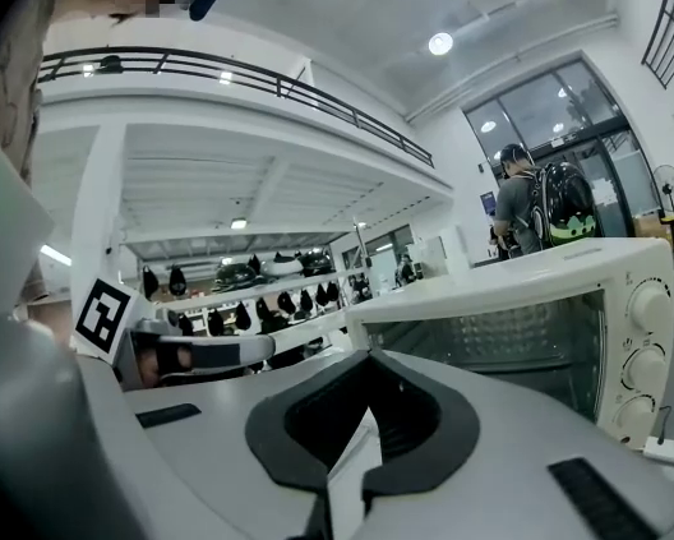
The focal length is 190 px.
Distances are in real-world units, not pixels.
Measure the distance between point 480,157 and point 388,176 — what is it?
8.461 ft

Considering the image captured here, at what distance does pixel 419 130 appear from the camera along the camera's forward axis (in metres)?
3.922

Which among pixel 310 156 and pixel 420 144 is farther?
pixel 420 144

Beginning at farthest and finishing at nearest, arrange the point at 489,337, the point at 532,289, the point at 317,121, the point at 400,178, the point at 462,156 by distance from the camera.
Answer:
the point at 462,156
the point at 400,178
the point at 317,121
the point at 489,337
the point at 532,289

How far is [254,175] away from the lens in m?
2.204

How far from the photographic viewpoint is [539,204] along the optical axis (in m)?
0.667

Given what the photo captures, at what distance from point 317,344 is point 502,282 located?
2038mm

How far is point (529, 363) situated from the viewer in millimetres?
265

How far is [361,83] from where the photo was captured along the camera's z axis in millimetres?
2854

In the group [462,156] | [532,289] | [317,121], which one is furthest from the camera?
[462,156]

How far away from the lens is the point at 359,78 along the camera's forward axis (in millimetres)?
2736

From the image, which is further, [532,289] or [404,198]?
[404,198]

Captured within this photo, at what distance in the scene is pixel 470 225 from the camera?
11.190ft

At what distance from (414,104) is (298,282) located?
510.2 centimetres

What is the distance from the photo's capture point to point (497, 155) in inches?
109.15

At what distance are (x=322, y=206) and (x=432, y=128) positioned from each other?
341.7cm

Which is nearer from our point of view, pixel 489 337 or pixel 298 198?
pixel 489 337

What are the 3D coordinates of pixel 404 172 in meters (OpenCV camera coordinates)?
(0.955, -1.435, 2.514)

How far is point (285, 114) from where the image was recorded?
1426mm

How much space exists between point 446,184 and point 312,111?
124.85 inches

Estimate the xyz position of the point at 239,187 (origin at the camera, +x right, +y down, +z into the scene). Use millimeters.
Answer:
(-1319, -1068, 2353)

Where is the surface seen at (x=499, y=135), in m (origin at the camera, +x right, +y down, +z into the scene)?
(3.338, -2.857, 2.631)

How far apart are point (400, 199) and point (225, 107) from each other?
363.6 cm
